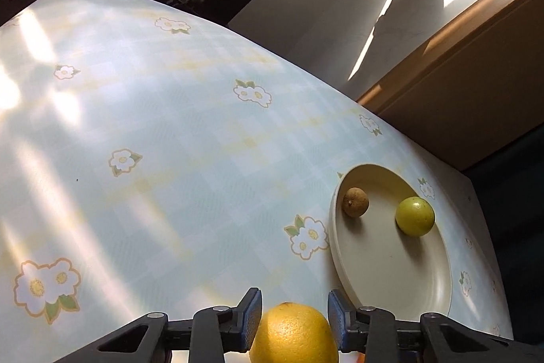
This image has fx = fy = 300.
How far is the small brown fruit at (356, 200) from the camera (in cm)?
29.0
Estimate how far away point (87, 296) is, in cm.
13.9
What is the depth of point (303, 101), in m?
0.34
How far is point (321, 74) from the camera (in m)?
0.72
